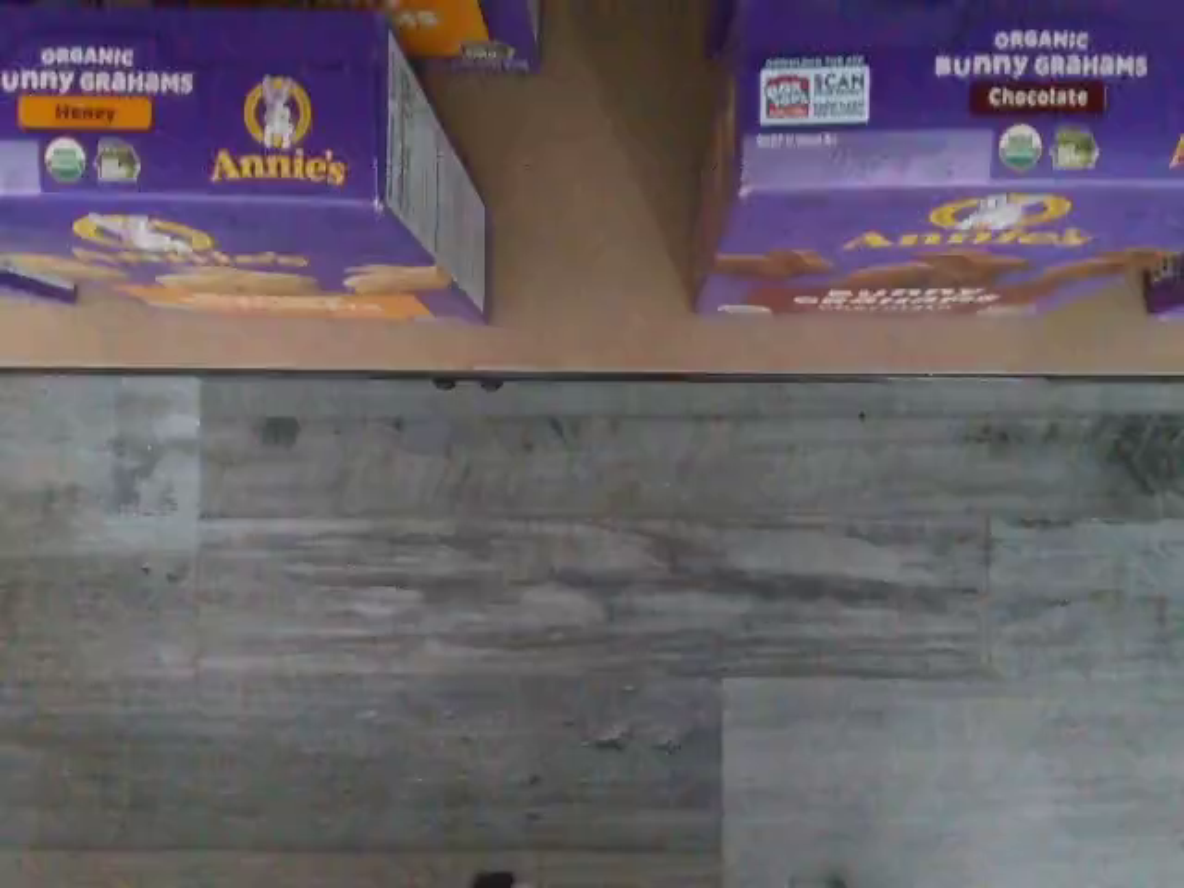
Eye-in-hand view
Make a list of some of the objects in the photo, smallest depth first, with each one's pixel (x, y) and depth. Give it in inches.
- purple cracker box: [909, 158]; 10.1 in
- purple cracker box: [295, 163]; 10.3 in

